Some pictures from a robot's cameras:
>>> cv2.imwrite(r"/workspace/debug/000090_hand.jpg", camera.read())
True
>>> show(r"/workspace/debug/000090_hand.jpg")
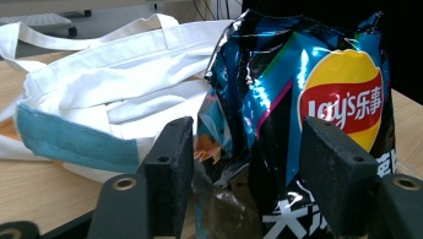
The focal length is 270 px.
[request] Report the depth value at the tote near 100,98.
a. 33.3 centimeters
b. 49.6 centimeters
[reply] a. 33.3 centimeters
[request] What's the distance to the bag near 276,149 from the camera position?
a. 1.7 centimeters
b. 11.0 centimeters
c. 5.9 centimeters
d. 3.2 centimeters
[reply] b. 11.0 centimeters
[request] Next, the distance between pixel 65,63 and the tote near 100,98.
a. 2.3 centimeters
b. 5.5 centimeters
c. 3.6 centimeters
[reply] b. 5.5 centimeters
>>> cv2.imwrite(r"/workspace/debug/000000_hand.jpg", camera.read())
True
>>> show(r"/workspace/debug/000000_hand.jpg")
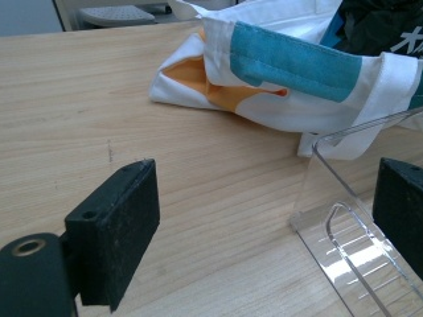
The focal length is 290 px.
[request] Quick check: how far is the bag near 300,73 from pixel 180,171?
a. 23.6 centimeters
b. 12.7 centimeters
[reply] b. 12.7 centimeters
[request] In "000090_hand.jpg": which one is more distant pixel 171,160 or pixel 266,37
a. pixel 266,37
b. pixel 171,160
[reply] a. pixel 266,37
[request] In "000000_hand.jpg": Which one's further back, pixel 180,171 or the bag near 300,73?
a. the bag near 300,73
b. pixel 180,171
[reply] b. pixel 180,171
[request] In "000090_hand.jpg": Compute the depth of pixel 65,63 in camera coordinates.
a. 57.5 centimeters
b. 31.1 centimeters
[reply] b. 31.1 centimeters
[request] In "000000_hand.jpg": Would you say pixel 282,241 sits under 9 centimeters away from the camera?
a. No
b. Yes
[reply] a. No
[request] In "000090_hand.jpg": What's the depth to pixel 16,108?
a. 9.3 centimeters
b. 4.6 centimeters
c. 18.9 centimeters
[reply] c. 18.9 centimeters
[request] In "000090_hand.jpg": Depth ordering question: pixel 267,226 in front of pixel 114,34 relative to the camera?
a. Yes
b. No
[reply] a. Yes
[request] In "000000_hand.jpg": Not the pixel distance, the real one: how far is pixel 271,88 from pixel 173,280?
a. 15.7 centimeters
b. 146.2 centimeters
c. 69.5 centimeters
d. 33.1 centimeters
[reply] a. 15.7 centimeters
